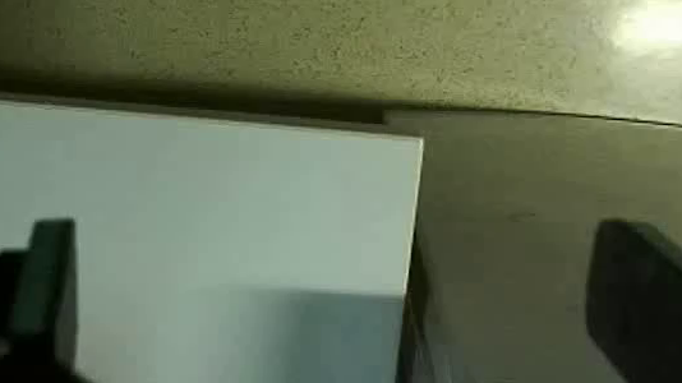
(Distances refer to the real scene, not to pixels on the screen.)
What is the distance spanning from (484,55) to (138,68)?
1.631 ft

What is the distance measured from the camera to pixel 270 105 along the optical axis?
1387mm

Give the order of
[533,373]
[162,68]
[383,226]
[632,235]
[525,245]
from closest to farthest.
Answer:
[632,235] < [533,373] < [383,226] < [525,245] < [162,68]

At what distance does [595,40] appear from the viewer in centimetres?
135.9

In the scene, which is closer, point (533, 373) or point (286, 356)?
point (533, 373)

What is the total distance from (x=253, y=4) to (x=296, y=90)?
0.140 metres

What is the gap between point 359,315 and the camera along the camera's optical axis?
26.95 inches

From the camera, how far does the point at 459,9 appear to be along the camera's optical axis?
1349mm

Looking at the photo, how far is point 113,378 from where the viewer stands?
2.291 feet

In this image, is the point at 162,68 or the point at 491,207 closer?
the point at 491,207

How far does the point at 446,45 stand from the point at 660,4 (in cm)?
27.8

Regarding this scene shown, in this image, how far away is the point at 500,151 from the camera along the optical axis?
111.6 cm

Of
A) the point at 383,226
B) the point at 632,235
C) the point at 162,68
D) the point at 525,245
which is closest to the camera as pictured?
the point at 632,235

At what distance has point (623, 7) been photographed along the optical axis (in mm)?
1347

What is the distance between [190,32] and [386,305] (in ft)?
2.586

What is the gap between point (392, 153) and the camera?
0.651 m

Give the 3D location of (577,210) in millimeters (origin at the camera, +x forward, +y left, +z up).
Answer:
(902, -208, -16)

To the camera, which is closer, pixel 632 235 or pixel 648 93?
pixel 632 235

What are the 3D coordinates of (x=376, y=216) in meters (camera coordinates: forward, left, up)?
(0.664, -0.022, -0.017)

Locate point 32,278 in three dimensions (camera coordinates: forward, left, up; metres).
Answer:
(0.132, 0.045, -0.013)

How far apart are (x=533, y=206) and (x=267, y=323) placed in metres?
0.328

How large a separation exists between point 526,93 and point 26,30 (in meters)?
0.737

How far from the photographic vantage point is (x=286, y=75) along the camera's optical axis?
54.13 inches
